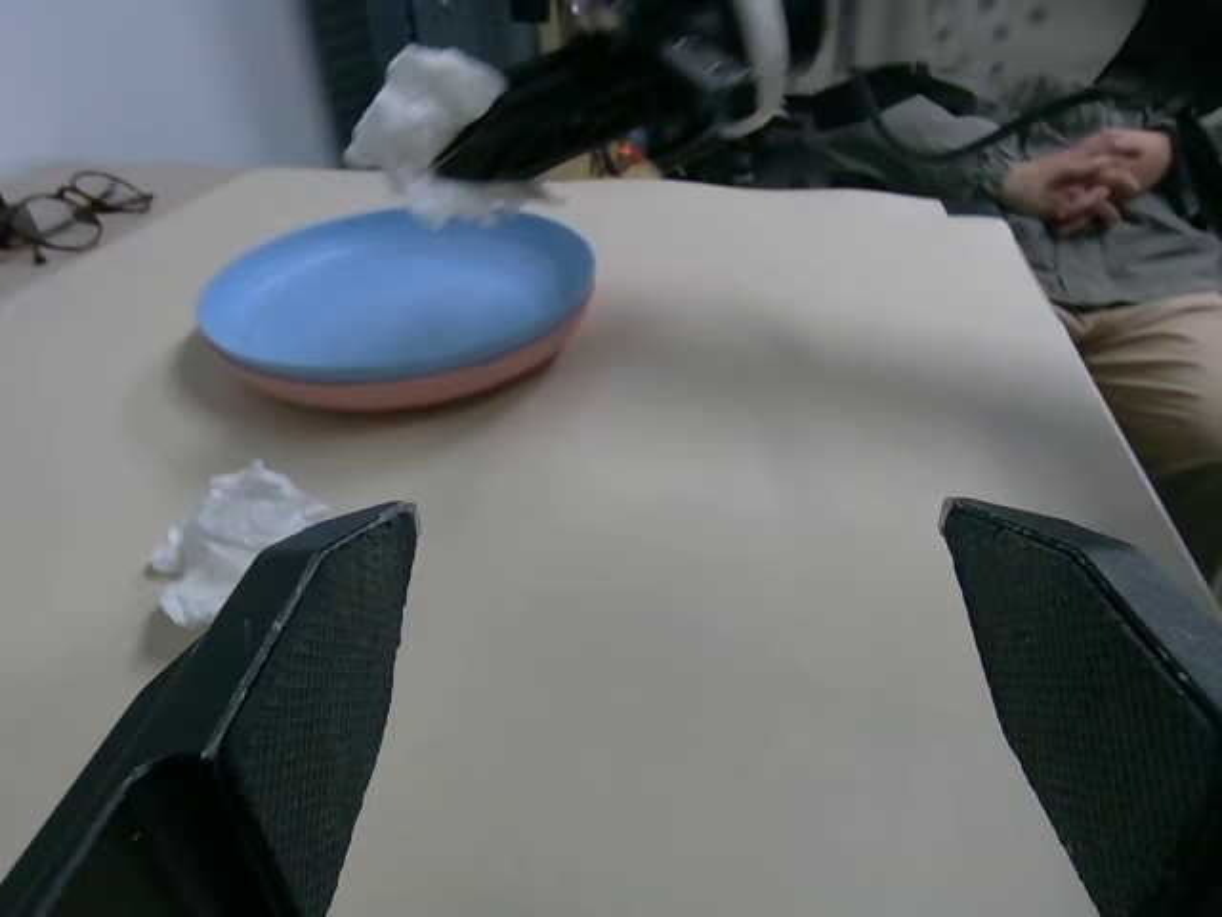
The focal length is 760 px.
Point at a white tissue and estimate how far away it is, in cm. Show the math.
Pixel: (252, 507)
Edge pixels: (161, 596), (289, 479)
Size in pixels = √((289 − 161)² + (596 − 479)²) = 173 px
Real size ≈ 5.3 cm
Depth = focal length × real size ÷ size in pixels = 760 × 5.3 ÷ 173 = 23.3 cm
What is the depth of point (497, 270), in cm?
42.2
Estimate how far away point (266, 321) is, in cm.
37.3
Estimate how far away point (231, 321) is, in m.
0.356
